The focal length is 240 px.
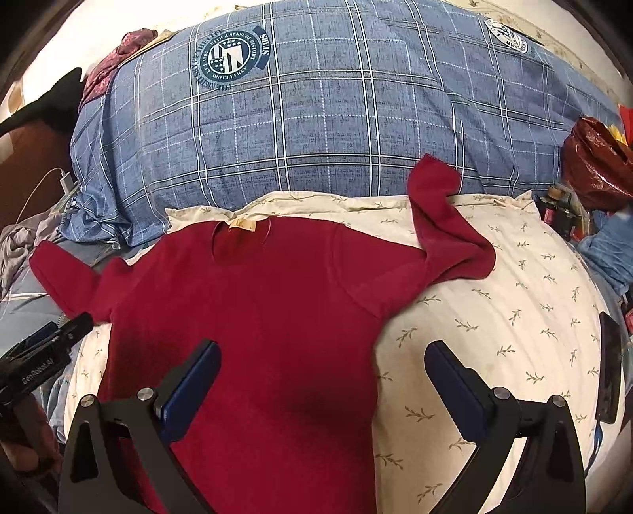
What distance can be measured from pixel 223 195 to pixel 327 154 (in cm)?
20.6

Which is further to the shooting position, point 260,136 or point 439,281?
point 260,136

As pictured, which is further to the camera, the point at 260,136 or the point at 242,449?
the point at 260,136

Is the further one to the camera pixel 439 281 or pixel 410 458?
pixel 439 281

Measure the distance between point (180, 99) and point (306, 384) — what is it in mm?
524

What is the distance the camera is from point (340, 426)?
0.16m

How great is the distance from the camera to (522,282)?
238 millimetres

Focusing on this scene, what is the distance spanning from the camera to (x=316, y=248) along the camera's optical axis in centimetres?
31.6

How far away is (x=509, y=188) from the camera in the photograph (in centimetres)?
37.2

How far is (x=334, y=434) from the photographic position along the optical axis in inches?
6.26

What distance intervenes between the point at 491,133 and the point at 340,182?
316 mm

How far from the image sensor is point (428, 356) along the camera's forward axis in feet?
0.34

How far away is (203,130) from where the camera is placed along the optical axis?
1.184 feet

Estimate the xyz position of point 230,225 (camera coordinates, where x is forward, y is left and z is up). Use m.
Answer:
(0.370, 0.145, 0.072)

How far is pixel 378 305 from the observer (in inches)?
8.48

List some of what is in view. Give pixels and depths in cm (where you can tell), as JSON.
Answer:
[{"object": "big blue plaid quilt", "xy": [316, 118], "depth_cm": 35.4}, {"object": "black phone", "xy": [609, 367]}, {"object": "dark red bag", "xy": [594, 157]}]

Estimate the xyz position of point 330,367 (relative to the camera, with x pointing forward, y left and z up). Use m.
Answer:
(0.198, -0.009, -0.084)

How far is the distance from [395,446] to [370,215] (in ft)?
1.05
